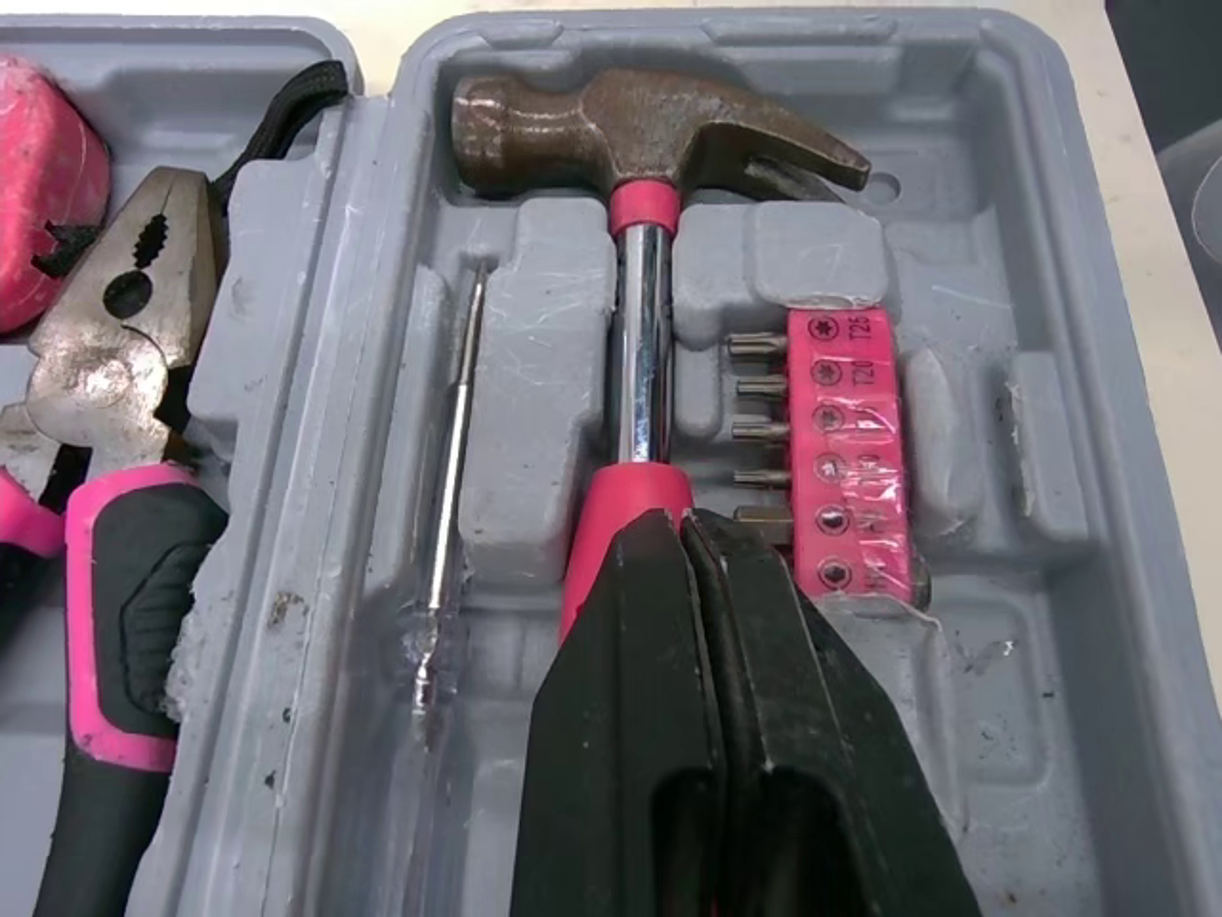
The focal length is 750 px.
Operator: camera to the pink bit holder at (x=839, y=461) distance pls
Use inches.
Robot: 4.3 inches.
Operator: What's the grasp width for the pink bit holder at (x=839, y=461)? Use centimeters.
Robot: 1.7 centimeters.
